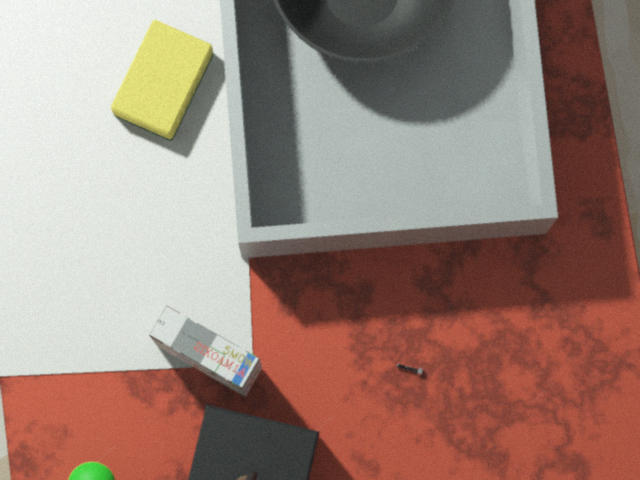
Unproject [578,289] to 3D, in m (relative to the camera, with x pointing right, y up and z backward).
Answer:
(0.219, -0.042, -1.492)

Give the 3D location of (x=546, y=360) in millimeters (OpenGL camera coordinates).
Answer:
(191, -102, -1481)

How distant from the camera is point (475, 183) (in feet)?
4.932

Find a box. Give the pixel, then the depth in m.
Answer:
(206, 350), 1.404 m

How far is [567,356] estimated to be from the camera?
1.482 meters

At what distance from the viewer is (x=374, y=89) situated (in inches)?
59.73

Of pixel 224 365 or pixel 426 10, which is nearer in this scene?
pixel 224 365

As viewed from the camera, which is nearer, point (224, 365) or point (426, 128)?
point (224, 365)

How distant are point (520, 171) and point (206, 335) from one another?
312mm

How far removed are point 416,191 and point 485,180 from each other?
6.0 centimetres

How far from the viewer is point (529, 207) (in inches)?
56.15

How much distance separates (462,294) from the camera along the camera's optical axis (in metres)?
1.491

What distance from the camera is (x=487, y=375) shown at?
1.479 m

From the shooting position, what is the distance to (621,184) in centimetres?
150.8

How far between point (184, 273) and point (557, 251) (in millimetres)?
318

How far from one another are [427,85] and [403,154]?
65mm

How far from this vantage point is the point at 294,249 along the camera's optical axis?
1472 mm
